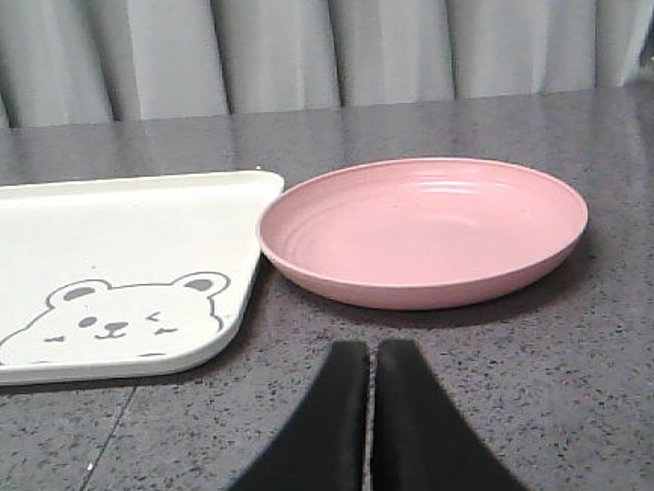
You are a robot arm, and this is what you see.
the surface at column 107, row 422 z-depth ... 338 millimeters
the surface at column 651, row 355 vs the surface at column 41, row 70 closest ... The surface at column 651, row 355
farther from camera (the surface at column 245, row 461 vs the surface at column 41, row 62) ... The surface at column 41, row 62
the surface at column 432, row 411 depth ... 94 millimeters
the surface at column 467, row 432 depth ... 89 millimeters
